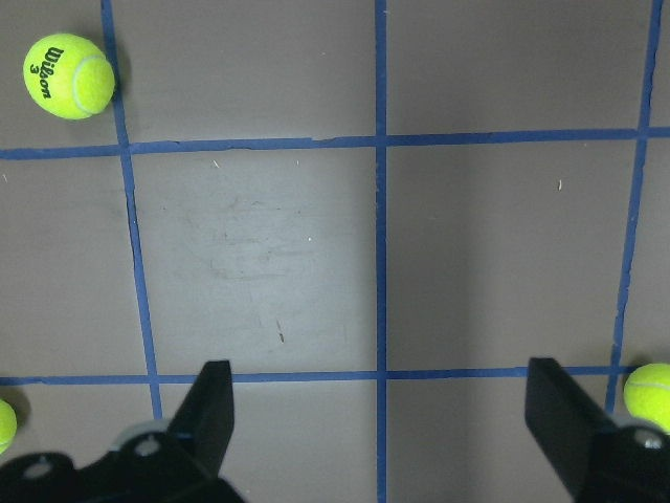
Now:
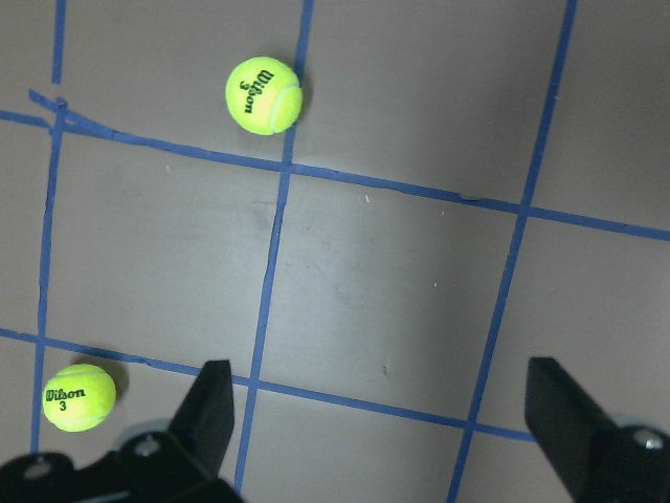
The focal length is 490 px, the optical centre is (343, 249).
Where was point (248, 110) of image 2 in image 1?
[47, 95]
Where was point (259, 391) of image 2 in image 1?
[161, 386]
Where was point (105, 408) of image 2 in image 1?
[5, 434]
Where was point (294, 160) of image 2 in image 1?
[131, 140]
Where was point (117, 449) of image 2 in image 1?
on the gripper
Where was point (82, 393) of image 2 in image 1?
out of view
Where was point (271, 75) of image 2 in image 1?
[60, 52]
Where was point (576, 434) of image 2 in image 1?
on the gripper
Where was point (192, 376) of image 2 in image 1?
[89, 385]
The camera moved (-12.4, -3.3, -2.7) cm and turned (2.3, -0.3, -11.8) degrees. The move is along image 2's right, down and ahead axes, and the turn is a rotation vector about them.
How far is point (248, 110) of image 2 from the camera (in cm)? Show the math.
Same point in image 1: (47, 95)
Lens distortion: small
Corrected for the turn = (47, 95) rotated by (-2.3, 0.3, 11.8) degrees = (90, 61)
Shift in x = 90 - 248 = -158 px
Pixels from centre = 90 - 343 = -253 px
Depth = (focal length * move right - pixels from centre * move ahead) / shift = (490 * (-12.4) - (-253) * (-2.7)) / (-158) = (-6076 - 683.1) / (-158) = -6759.1 / (-158) = 42.8 cm
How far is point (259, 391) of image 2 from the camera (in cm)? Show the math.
Same point in image 1: (161, 386)
Lens distortion: small
Corrected for the turn = (161, 386) rotated by (-2.3, 0.3, 11.8) degrees = (136, 367)
Shift in x = 136 - 259 = -123 px
Pixels from centre = 136 - 343 = -207 px
Depth = (focal length * move right - pixels from centre * move ahead) / shift = (490 * (-12.4) - (-207) * (-2.7)) / (-123) = (-6076 - 558.9) / (-123) = -6634.9 / (-123) = 53.9 cm
